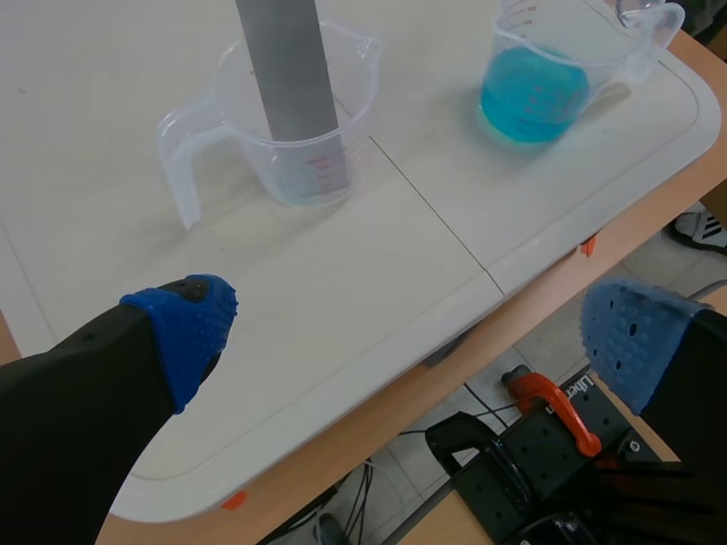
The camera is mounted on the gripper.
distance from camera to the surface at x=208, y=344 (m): 0.099
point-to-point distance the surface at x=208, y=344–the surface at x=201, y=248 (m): 0.218
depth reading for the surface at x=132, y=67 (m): 0.360
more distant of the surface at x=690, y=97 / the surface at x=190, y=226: surface at x=690, y=97
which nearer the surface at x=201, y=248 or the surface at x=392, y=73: surface at x=201, y=248
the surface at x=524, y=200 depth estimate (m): 0.326
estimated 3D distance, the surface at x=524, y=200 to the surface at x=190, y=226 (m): 0.239
